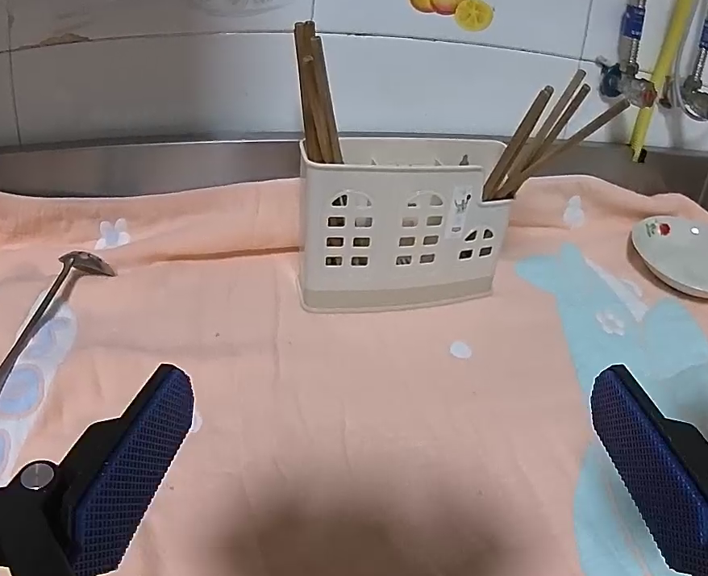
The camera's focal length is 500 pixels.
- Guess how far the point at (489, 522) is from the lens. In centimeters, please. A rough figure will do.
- 29 cm.
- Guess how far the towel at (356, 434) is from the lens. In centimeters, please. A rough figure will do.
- 34 cm.
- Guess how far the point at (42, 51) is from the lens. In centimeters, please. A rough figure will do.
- 40 cm.
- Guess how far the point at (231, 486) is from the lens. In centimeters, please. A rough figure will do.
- 30 cm.
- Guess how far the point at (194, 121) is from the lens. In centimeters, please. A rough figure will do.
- 48 cm.
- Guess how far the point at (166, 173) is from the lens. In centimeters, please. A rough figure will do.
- 48 cm.
